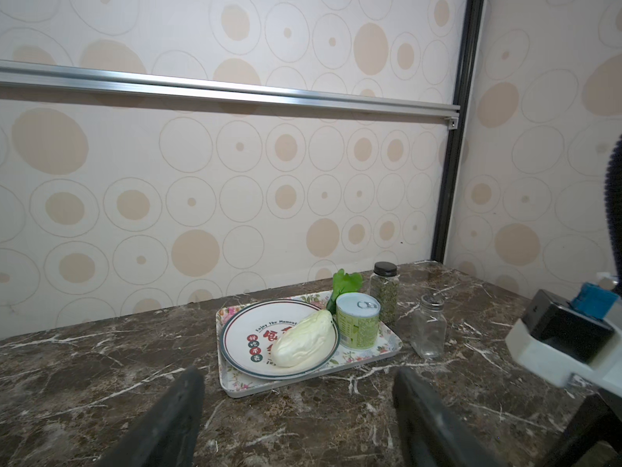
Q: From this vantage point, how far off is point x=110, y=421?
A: 30.5 centimeters.
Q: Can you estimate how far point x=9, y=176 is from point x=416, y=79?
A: 93.2 centimeters.
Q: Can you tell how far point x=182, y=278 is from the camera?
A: 58.9 centimeters.
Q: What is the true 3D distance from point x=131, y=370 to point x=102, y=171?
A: 34.9 centimeters.
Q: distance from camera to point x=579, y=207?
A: 60.7 centimeters.
